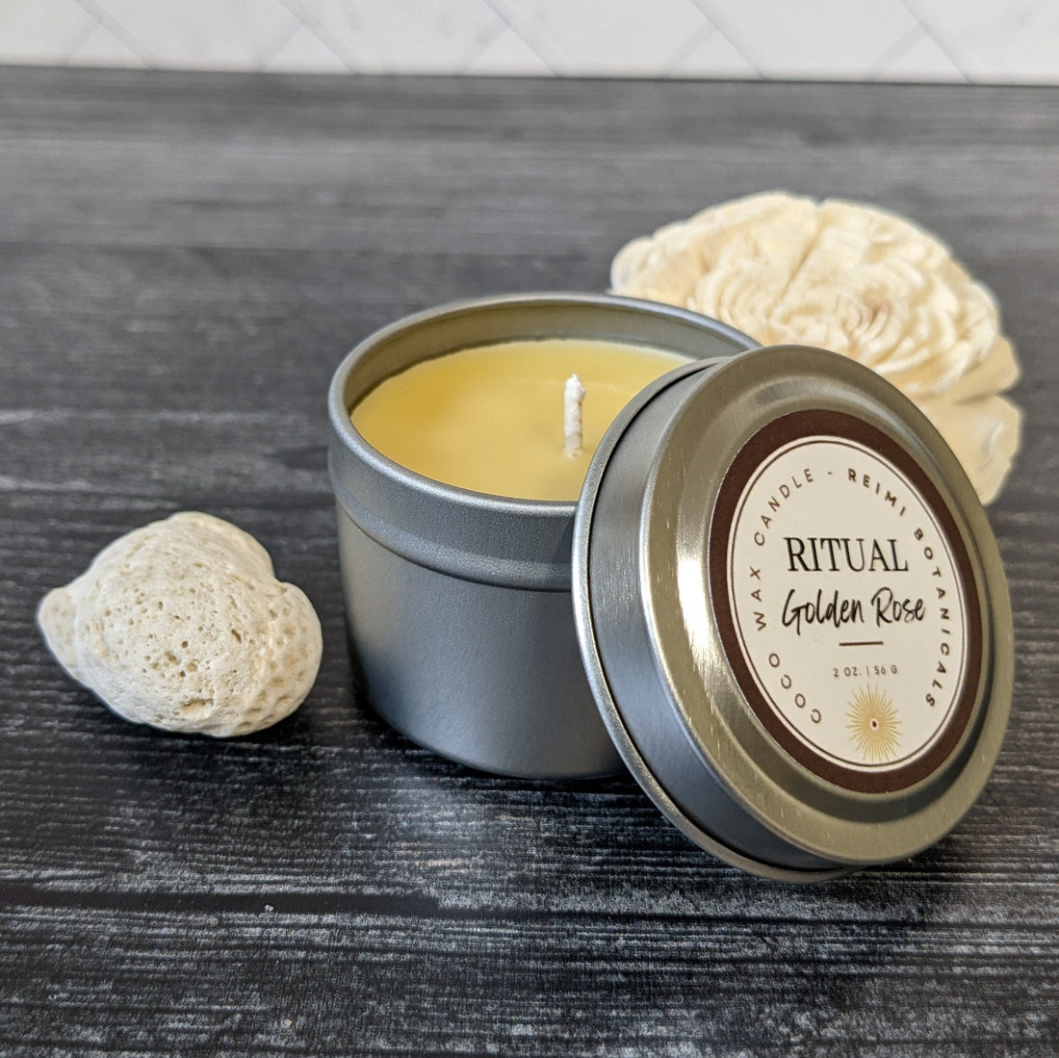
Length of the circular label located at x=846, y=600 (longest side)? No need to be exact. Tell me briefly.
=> Estimated 5 centimetres.
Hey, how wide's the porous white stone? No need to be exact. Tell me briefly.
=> Close to 4 centimetres.
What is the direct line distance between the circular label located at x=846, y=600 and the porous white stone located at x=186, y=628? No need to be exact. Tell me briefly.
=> Straight line: 9 centimetres.
